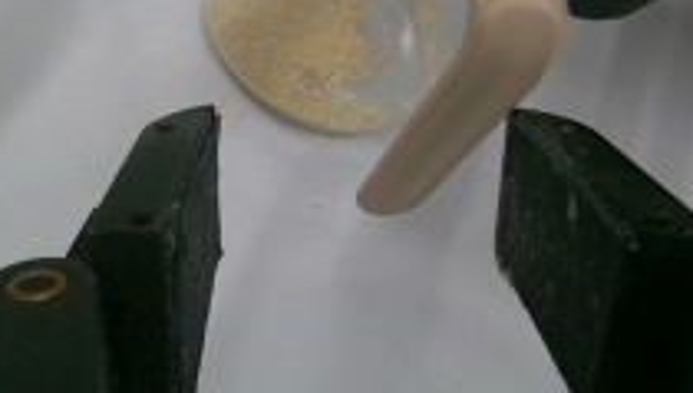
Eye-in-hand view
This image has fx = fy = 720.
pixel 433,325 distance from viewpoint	19.7 cm
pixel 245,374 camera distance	17.2 cm
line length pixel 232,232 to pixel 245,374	3.6 cm
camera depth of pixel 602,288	8.0 cm
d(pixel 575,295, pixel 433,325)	11.3 cm
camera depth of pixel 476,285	20.7 cm
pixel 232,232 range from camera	18.5 cm
